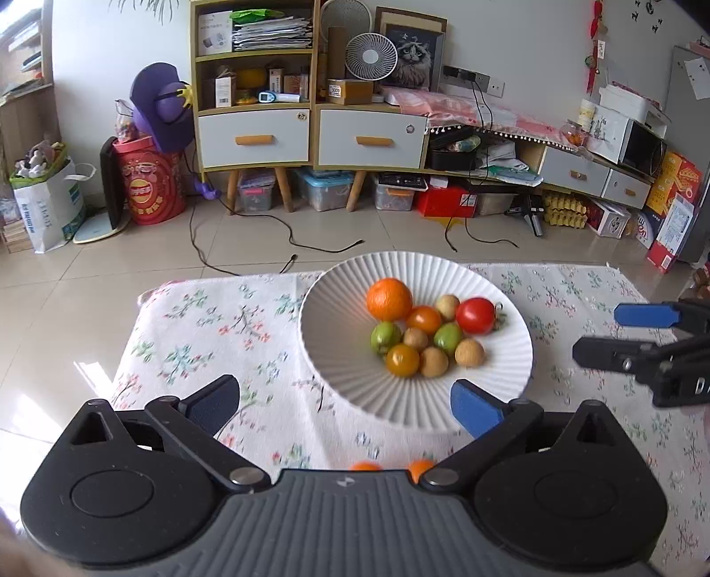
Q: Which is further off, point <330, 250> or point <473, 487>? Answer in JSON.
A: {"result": "point <330, 250>"}
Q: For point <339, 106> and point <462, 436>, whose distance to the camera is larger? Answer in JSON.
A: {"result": "point <339, 106>"}
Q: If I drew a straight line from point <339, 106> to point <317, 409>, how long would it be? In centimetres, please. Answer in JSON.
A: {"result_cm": 94.5}
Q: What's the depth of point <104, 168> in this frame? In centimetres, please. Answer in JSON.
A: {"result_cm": 84.4}
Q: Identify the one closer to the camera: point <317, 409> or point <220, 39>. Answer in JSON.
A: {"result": "point <317, 409>"}
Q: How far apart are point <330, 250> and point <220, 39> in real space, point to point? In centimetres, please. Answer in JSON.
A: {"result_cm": 77.7}
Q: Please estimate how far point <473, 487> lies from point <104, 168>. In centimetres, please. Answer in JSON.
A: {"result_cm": 126.4}
